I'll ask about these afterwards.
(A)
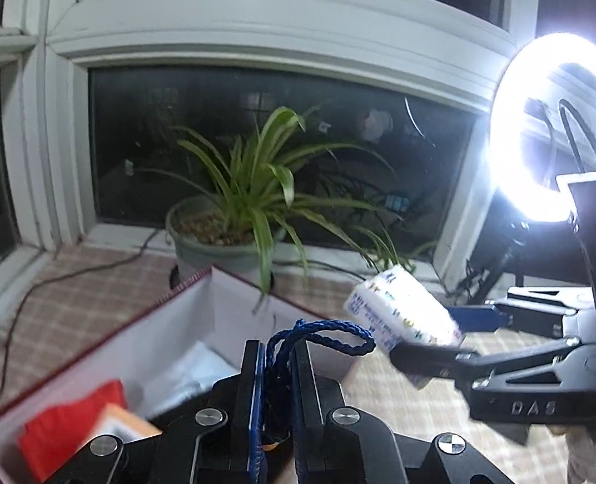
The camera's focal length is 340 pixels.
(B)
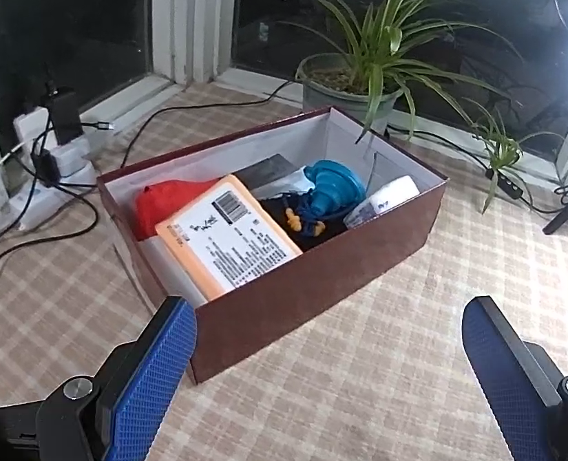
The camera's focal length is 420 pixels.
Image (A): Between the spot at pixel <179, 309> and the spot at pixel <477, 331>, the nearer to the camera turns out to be the spot at pixel <477, 331>.
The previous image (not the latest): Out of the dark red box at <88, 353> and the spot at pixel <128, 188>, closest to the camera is the dark red box at <88, 353>.
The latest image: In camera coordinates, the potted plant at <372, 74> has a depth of 462 mm.
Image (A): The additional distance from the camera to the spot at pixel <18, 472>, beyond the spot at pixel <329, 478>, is 88 mm.
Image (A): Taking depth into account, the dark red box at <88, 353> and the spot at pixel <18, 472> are 128 mm apart.
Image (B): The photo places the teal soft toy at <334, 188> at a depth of 419 mm.
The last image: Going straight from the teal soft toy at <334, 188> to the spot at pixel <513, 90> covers 397 mm.
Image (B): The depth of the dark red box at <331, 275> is 371 mm.
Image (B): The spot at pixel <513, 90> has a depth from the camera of 582 mm.
